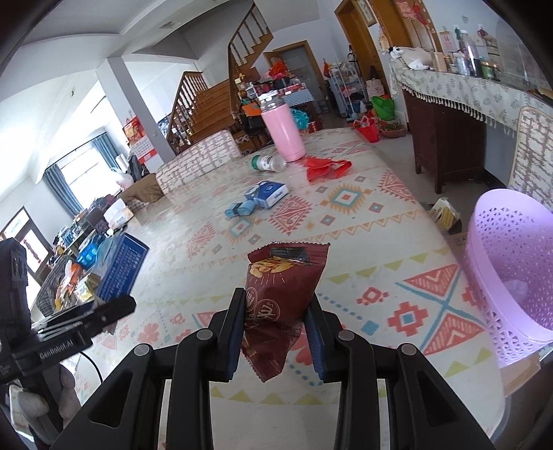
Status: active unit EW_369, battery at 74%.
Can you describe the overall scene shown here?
A black gripper holds a dark red, shiny packet over a long table with a colourful geometric cloth. A pink bottle, a blue and white box and some crumpled wrappers lie further along the table, with a purple tub to the right. Wooden stairs, doorways and a cluttered window area are visible around the room.
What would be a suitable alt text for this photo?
A black gripper holds a shiny packet above a patterned tabletop in a cluttered home.
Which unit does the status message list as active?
The active unit is EW_369.
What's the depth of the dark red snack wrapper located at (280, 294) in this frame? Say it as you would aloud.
ten centimetres
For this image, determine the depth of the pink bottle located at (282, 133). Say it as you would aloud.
forty-six centimetres
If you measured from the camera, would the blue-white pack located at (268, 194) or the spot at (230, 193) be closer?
the blue-white pack located at (268, 194)
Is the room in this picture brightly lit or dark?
Brightly lit
